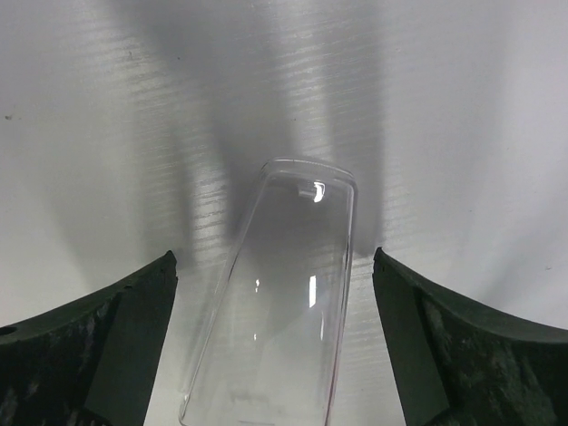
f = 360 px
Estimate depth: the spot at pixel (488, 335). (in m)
0.065 m
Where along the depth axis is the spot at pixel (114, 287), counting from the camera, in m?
0.108 m
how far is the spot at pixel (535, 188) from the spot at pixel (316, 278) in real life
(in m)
0.101 m
